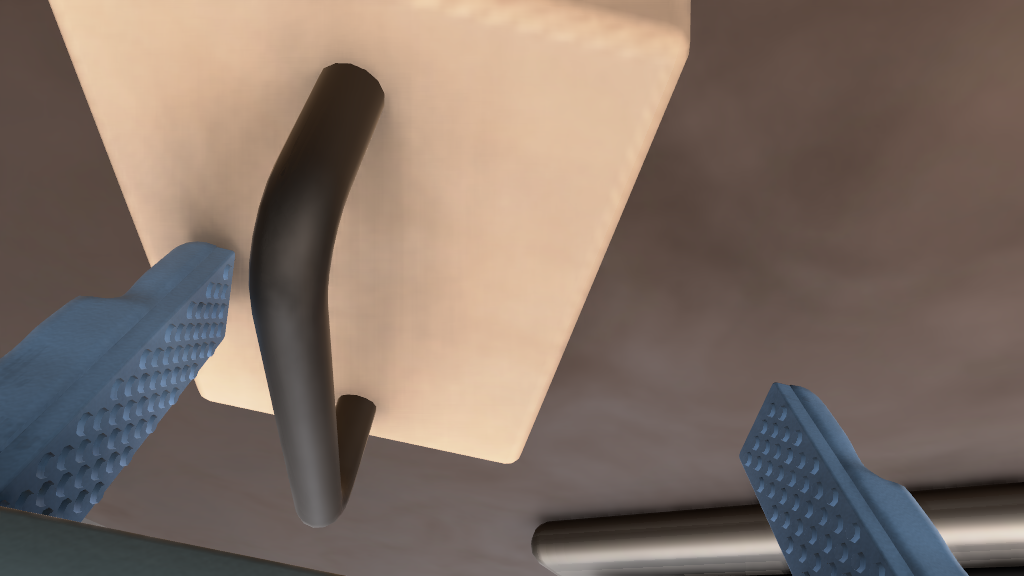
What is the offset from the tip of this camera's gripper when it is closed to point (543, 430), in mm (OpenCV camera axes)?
(12, 32, 92)

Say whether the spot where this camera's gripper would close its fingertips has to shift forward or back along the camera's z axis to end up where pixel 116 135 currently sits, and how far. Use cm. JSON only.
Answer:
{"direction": "back", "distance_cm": 3.0}

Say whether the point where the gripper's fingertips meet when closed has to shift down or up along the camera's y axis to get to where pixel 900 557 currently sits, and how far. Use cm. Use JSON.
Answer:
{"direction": "down", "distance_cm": 2.5}

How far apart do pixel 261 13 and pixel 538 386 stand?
0.098 meters

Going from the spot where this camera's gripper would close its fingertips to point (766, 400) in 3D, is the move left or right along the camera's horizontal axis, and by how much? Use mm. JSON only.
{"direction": "right", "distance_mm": 55}

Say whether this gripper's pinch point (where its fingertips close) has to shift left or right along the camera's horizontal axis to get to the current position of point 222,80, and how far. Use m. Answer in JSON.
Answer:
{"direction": "left", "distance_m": 0.041}

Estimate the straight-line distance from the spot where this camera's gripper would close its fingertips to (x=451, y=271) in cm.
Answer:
2.5

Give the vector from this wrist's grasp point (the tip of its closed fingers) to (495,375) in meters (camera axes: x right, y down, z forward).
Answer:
(-0.002, 0.005, 0.013)

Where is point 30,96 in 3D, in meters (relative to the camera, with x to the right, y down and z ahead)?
(-0.103, -0.041, 0.158)

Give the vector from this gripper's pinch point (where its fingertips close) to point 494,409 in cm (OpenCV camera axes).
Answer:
(-0.2, 1.5, 2.6)

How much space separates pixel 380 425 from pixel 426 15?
12.5 cm

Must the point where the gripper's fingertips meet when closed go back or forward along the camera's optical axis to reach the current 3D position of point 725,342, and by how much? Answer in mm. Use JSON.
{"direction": "forward", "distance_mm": 38}

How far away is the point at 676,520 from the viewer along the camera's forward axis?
27.1 centimetres

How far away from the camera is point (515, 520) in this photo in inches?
12.35

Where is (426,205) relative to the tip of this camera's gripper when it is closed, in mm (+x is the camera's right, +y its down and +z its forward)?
(-12, -29, -28)

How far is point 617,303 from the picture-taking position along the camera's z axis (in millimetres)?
184

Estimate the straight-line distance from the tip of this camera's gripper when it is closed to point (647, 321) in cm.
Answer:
5.1

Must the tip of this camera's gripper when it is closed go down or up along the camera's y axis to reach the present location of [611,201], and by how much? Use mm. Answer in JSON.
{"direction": "up", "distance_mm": 28}

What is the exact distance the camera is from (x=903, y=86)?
0.124 m

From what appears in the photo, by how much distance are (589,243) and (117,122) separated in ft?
0.262
